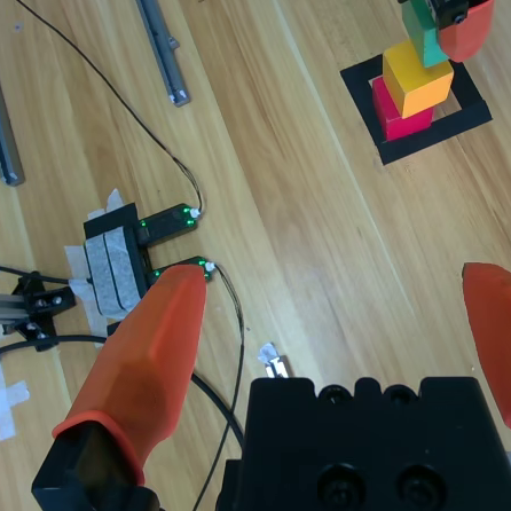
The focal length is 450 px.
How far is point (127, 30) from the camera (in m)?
0.462
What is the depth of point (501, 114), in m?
0.390
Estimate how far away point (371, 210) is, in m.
0.395
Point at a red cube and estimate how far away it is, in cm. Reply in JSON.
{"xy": [398, 127], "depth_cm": 38.1}
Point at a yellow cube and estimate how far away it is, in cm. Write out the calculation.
Location: (417, 87)
Edge pixels: (403, 42), (433, 106)
Apparent size = √((433 − 403)² + (106 − 42)²) = 71 px
Physical size ≈ 5.2 cm
Depth = focal length × physical size ÷ apparent size = 450 × 5.2 ÷ 71 = 33.0 cm
